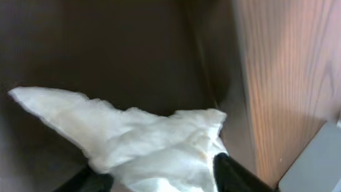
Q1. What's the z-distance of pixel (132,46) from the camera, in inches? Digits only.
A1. 3.3

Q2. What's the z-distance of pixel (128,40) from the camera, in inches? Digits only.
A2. 3.2

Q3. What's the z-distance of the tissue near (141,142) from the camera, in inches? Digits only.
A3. 3.6

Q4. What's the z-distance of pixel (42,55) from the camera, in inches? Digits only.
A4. 2.6

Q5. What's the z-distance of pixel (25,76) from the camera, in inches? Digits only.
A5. 2.5

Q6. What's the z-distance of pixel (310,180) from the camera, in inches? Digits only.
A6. 12.6

